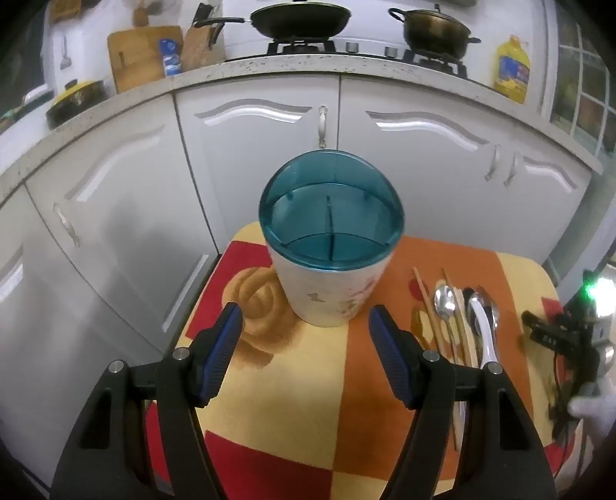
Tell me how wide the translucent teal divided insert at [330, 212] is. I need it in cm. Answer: It measures about 12.1 cm.
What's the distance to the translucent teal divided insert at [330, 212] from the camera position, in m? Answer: That's 0.227 m.
